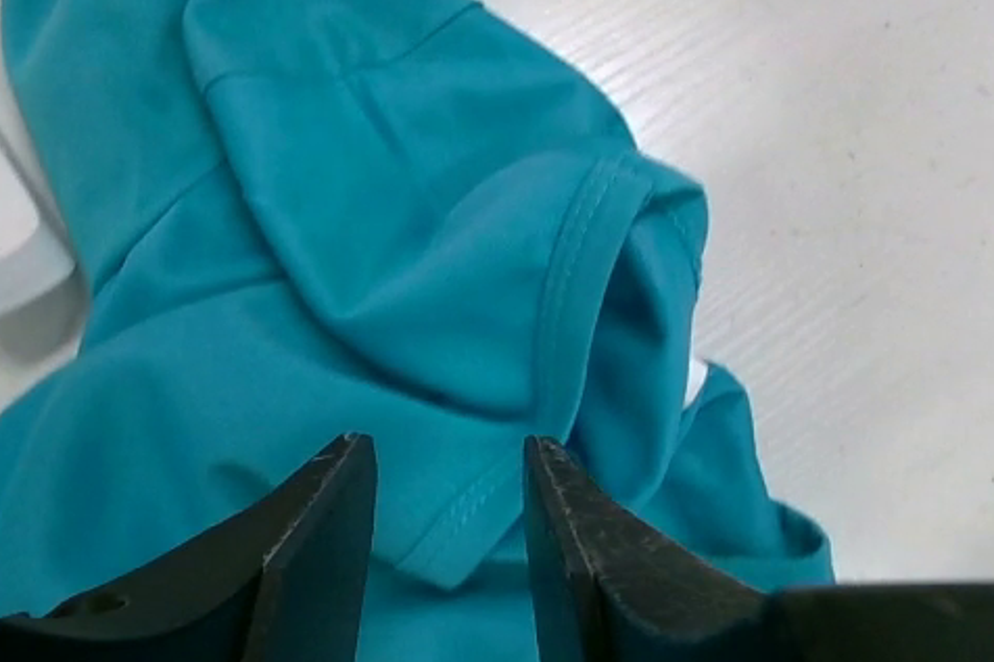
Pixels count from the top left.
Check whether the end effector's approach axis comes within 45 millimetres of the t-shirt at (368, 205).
Yep.
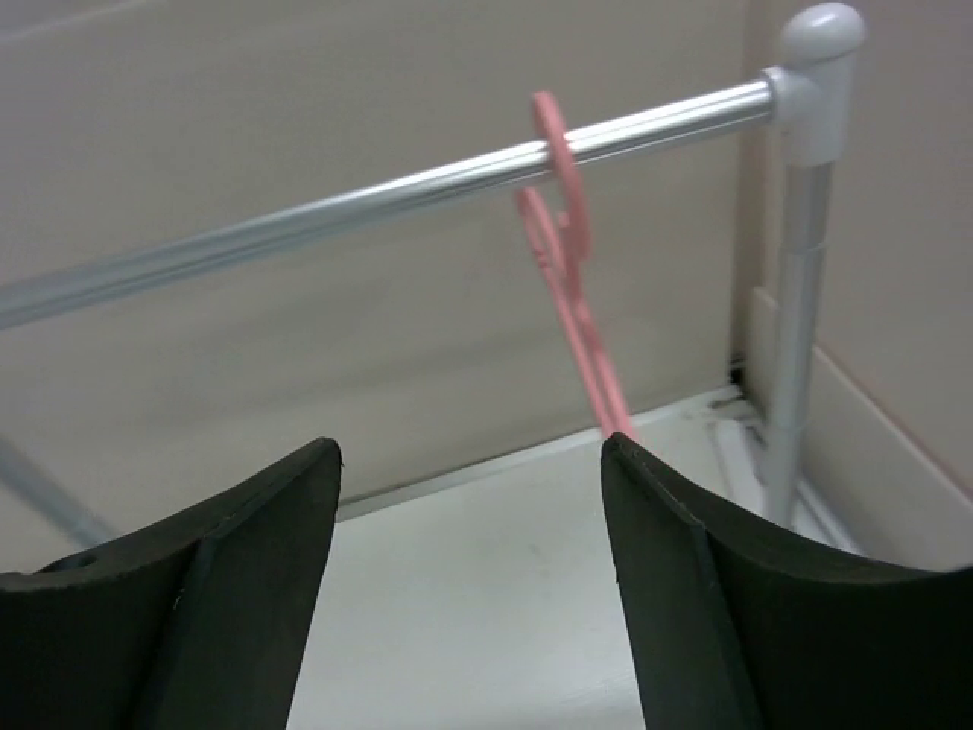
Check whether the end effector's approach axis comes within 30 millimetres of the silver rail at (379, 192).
Nope.
